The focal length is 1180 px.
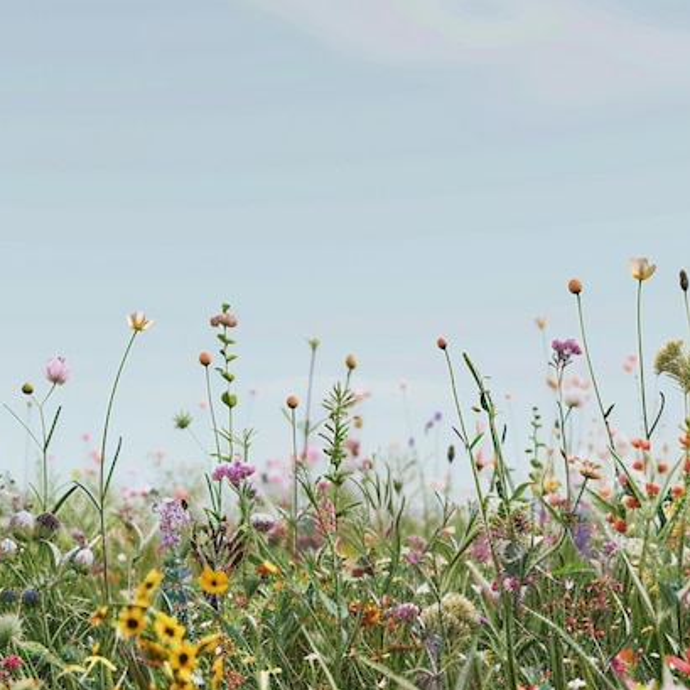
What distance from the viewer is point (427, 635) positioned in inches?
121

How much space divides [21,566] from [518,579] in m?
2.28

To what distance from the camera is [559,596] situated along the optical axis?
394 centimetres

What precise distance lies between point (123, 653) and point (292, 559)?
4.69ft

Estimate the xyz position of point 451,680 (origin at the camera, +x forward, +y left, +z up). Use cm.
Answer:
(305, -28, -88)

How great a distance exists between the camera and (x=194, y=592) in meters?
3.99

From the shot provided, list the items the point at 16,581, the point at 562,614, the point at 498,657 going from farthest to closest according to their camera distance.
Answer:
the point at 16,581 > the point at 562,614 > the point at 498,657

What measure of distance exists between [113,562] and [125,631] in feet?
10.5

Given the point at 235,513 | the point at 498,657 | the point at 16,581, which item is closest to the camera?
the point at 498,657

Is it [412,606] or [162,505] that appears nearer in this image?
[412,606]

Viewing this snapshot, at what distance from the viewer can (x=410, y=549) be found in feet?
17.0

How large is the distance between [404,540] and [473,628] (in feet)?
7.89

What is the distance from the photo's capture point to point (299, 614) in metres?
3.77

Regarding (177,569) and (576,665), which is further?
(177,569)

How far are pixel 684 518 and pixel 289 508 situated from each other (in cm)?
187

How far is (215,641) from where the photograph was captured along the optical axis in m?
2.34

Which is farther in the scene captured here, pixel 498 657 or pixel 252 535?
pixel 252 535

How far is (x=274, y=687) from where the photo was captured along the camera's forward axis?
11.0 ft

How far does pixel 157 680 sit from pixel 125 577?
67.3 inches

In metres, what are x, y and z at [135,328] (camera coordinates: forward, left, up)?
(4.22, 0.74, 0.06)

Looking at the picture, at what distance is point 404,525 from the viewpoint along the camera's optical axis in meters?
5.67

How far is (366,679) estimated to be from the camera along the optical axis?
3.36 metres

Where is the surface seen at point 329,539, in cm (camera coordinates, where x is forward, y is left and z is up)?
(342, 4, -57)
